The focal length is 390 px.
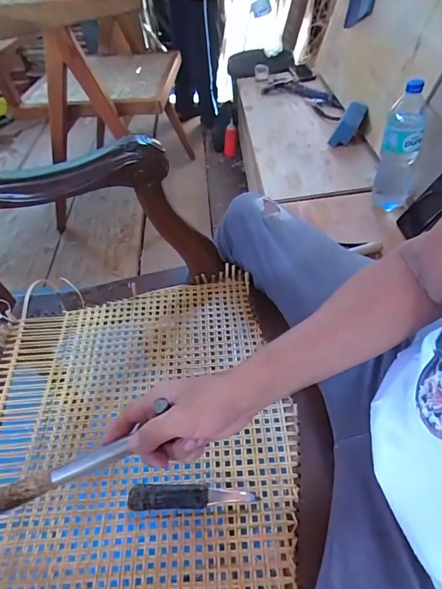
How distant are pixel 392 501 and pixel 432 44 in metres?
1.094

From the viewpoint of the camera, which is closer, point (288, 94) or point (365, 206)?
point (365, 206)

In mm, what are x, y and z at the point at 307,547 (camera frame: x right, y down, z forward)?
(92, 268, 409)

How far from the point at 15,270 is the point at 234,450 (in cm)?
120.2

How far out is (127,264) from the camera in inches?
55.82

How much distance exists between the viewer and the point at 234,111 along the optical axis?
189.8 centimetres

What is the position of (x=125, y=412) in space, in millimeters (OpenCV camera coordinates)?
(-99, 123, 399)

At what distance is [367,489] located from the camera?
38.9 cm

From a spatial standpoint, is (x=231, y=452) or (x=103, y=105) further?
(x=103, y=105)

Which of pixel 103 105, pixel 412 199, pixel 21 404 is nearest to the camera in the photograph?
pixel 21 404

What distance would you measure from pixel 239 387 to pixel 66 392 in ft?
0.985

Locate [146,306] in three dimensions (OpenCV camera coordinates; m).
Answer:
(-0.126, 0.021, 0.653)

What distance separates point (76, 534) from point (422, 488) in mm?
361

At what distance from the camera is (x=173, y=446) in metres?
0.388

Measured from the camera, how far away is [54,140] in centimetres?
118.4

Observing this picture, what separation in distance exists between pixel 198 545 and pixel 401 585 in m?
0.199

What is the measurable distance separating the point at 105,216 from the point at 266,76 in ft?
3.187

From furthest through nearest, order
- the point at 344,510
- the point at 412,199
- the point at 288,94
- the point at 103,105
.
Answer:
the point at 288,94 → the point at 103,105 → the point at 412,199 → the point at 344,510

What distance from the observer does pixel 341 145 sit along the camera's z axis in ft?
4.041

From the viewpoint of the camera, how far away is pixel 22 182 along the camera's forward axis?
489 mm

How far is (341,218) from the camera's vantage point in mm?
948

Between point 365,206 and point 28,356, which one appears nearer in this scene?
point 28,356

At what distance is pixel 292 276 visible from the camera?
57.3 cm
